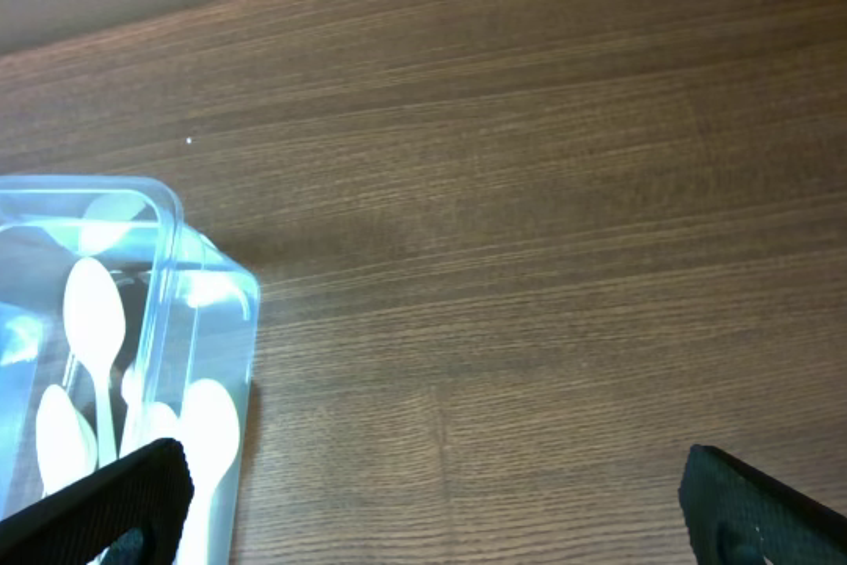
- The gripper must shift which way to line up with the container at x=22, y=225, left or right?
- Left, no doubt.
- What is the projected distance from the fingertips to the container along the approach direction?
- Something like 6.3 inches.
